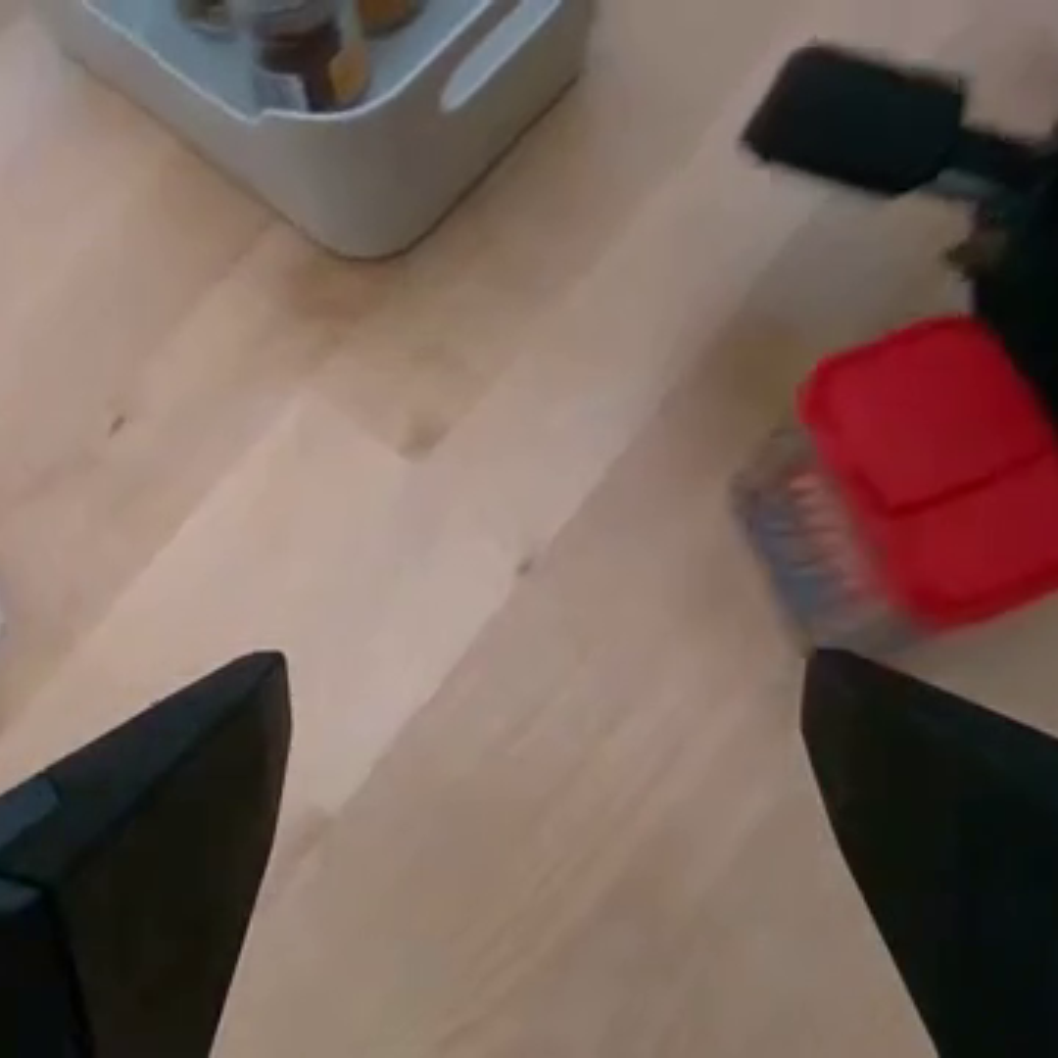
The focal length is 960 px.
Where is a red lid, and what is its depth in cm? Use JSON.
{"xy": [947, 459], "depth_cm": 20.7}
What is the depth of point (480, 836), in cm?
26.7
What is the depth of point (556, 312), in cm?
30.6
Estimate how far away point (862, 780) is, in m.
0.092
